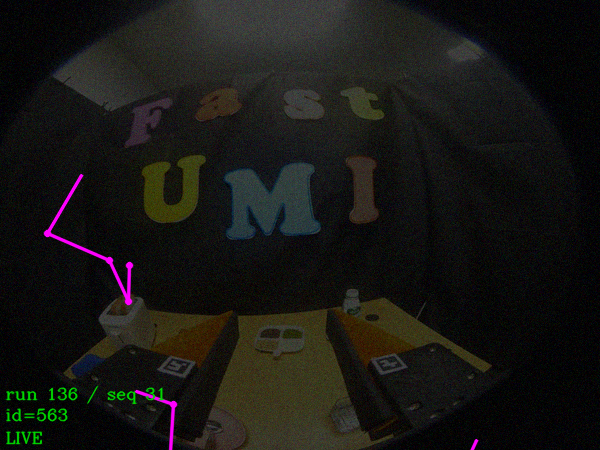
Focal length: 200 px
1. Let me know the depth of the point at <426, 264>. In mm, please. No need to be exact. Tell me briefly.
Close to 942 millimetres.
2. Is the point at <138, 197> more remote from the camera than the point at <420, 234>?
Nope.
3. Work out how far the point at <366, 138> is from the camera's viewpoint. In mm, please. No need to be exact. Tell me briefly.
About 923 millimetres from the camera.
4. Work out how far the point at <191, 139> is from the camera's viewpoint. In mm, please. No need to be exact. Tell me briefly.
It's about 748 millimetres away.
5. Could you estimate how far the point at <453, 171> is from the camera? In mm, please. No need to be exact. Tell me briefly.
About 771 millimetres.
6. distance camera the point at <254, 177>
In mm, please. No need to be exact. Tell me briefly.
It's about 802 millimetres away.
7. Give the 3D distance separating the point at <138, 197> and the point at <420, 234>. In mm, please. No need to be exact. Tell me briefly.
My estimate is 1379 millimetres.
